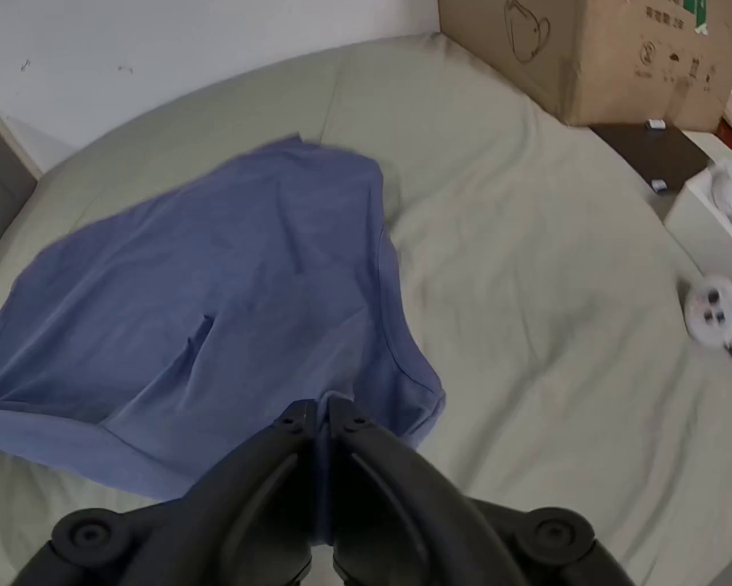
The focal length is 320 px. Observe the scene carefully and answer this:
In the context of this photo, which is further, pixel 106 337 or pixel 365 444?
pixel 106 337

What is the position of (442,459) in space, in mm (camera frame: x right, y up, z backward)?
(55, -115, -205)

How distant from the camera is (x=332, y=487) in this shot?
9.1cm

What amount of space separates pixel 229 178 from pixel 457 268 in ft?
1.017

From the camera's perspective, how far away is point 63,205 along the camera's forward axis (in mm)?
508

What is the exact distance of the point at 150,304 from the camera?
29.7 centimetres

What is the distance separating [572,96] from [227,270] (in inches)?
20.78

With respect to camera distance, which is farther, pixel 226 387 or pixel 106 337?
pixel 106 337

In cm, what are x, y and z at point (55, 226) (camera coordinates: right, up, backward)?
(-65.7, 13.4, -46.4)

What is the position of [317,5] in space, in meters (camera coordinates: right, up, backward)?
(-0.098, 0.747, -0.618)

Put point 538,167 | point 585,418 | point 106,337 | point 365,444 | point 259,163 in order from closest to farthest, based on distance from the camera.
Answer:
point 365,444 < point 585,418 < point 106,337 < point 538,167 < point 259,163

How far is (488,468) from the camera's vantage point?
7.75 inches

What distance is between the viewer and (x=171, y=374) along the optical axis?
0.248 meters

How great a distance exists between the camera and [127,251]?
345mm

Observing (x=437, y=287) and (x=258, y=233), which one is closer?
(x=437, y=287)

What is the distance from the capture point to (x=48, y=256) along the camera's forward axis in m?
0.389

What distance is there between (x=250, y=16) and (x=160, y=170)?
52.6 centimetres

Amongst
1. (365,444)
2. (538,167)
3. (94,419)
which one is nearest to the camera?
(365,444)

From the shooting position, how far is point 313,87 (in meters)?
0.560

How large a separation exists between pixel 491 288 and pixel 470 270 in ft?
0.086

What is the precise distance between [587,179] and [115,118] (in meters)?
1.208

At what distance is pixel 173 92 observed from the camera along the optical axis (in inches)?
28.30

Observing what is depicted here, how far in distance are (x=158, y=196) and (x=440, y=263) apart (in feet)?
1.388
